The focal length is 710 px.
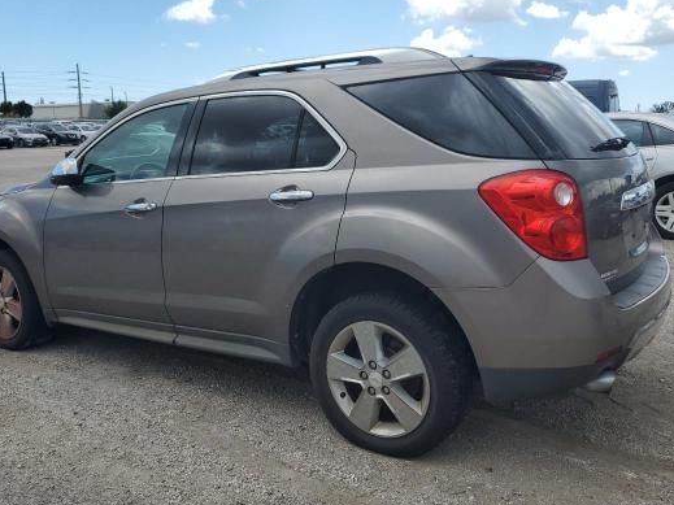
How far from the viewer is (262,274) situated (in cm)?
340

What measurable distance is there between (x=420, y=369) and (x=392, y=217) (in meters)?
0.65

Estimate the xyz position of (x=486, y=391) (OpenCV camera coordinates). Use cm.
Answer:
(61, 57, 291)

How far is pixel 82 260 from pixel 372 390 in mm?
2052

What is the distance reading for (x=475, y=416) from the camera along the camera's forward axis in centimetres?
364

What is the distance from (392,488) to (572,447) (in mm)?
932

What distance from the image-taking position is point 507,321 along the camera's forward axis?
2.79 m

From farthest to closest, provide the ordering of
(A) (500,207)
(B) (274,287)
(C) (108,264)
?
(C) (108,264), (B) (274,287), (A) (500,207)

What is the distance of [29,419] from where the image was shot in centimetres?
365

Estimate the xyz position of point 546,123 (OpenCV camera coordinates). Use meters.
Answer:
(0.87, -0.54, 2.99)

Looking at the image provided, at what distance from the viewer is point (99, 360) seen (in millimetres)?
4576

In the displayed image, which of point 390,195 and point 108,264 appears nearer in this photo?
point 390,195

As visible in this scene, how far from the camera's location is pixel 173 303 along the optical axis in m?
3.81

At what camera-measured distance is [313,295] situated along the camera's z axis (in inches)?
132

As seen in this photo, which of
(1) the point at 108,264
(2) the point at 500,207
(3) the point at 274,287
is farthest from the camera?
(1) the point at 108,264

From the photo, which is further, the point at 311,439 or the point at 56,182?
the point at 56,182

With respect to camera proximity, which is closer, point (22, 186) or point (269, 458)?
point (269, 458)

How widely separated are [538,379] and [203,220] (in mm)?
1806

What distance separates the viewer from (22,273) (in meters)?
4.59

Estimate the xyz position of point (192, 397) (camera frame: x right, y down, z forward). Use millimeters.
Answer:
(-801, 808, 3934)

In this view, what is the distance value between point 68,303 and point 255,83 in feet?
6.05

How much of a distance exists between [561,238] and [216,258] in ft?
5.52

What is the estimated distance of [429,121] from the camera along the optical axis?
10.1 ft
